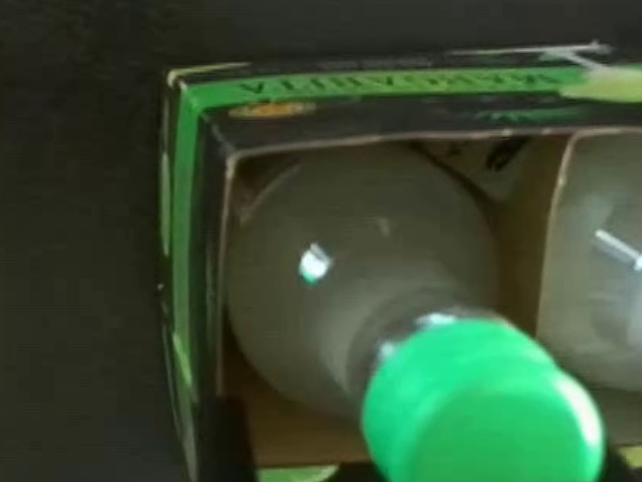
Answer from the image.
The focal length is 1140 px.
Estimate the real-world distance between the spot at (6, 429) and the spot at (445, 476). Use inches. roughly 7.5 inches
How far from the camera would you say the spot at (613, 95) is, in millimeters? About 224 millimeters.
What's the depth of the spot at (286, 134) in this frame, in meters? Close to 0.187 meters.
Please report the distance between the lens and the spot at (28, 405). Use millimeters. Somewhere near 301 millimeters.
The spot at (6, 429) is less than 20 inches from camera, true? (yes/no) Yes
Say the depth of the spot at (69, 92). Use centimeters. 28.0 centimeters from the camera.
